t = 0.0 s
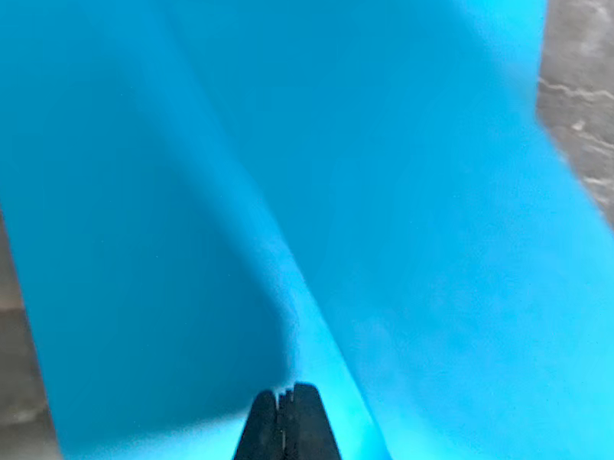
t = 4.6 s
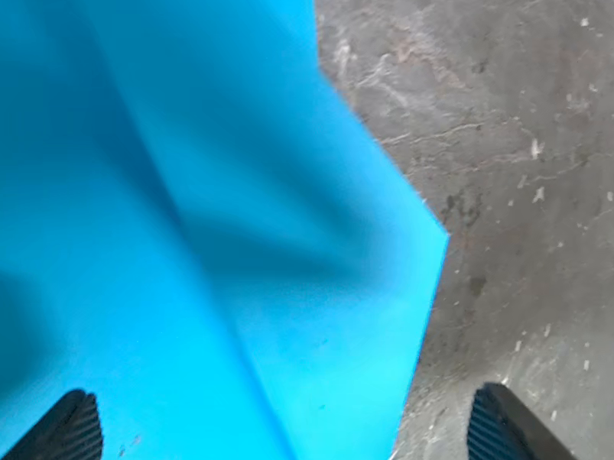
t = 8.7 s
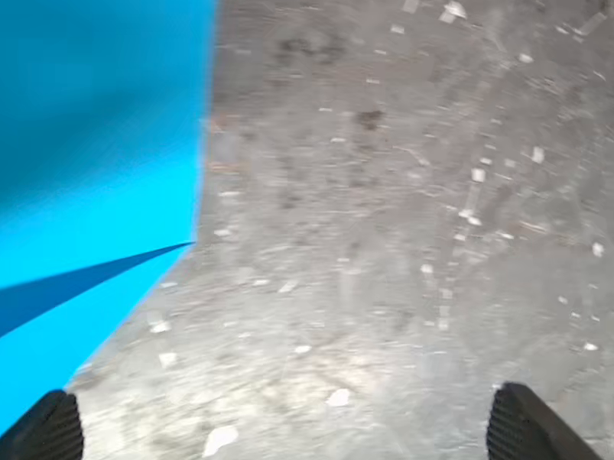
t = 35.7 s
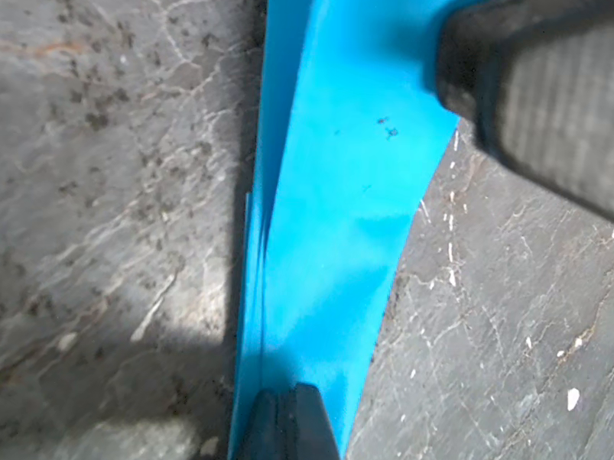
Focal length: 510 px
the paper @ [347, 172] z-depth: 103 mm
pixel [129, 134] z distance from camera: 78 mm
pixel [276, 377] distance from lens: 102 mm
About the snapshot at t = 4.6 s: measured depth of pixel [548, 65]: 242 mm
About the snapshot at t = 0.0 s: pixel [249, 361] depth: 97 mm
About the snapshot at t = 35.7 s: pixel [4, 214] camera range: 70 mm
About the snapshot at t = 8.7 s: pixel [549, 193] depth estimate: 263 mm
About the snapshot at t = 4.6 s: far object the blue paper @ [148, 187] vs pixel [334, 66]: Pixel [334, 66]
